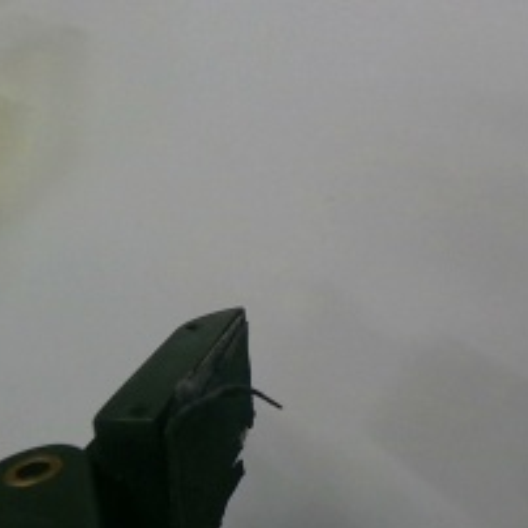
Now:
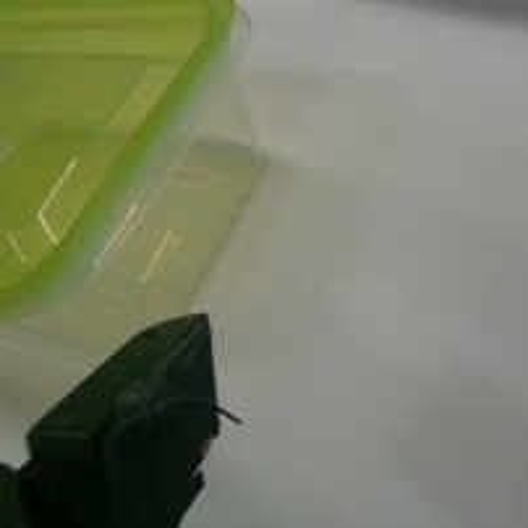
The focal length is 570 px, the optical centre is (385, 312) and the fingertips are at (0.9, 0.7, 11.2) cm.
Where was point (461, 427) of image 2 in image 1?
[439, 394]
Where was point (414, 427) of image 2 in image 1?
[392, 395]
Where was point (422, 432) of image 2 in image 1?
[400, 400]
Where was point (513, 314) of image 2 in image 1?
[489, 277]
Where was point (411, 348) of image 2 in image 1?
[387, 314]
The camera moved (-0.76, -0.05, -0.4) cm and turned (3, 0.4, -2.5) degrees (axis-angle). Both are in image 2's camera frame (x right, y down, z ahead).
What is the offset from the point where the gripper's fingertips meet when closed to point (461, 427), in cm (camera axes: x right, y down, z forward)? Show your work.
In image 1: (439, 394)
Lens distortion: small
Without the rotation = (439, 394) rotated by (-3, -0.4, 2.5) degrees = (431, 427)
Parallax in x = 431 - 461 = -30 px
Pixels from centre = 431 - 385 = 46 px
Depth = (focal length * move right - pixels from centre * move ahead) / parallax = (570 * (-0.76) - 46 * (-0.4)) / (-30) = (-433.2 - (-18.4)) / (-30) = -414.8 / (-30) = 13.8 cm
Right of the camera = (x - centre x) * depth / focal length = (461 - 385) * 13.8 / 570 = 1.8 cm
Down from the camera = (y - centre y) * depth / focal length = (427 - 312) * 13.8 / 570 = 2.8 cm
From the fingertips = (right, down, depth) - fingertips = (1.8, 2.8, 13.8) - (0.9, 0.7, 11.2) = (0.9, 2.1, 2.6) cm
Would closing now pinch that exact spot? no
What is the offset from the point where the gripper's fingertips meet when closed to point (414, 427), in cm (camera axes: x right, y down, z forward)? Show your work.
In image 1: (392, 395)
Lens distortion: small
Without the rotation = (392, 395) rotated by (-3, -0.4, 2.5) degrees = (384, 426)
Parallax in x = 384 - 414 = -30 px
Pixels from centre = 384 - 385 = -1 px
Depth = (focal length * move right - pixels from centre * move ahead) / parallax = (570 * (-0.76) - (-1) * (-0.4)) / (-30) = (-433.2 - 0.4) / (-30) = -433.6 / (-30) = 14.5 cm
Right of the camera = (x - centre x) * depth / focal length = (414 - 385) * 14.5 / 570 = 0.7 cm
Down from the camera = (y - centre y) * depth / focal length = (427 - 312) * 14.5 / 570 = 2.9 cm
From the fingertips = (right, down, depth) - fingertips = (0.7, 2.9, 14.5) - (0.9, 0.7, 11.2) = (-0.2, 2.2, 3.3) cm
Would closing now pinch that exact spot? no
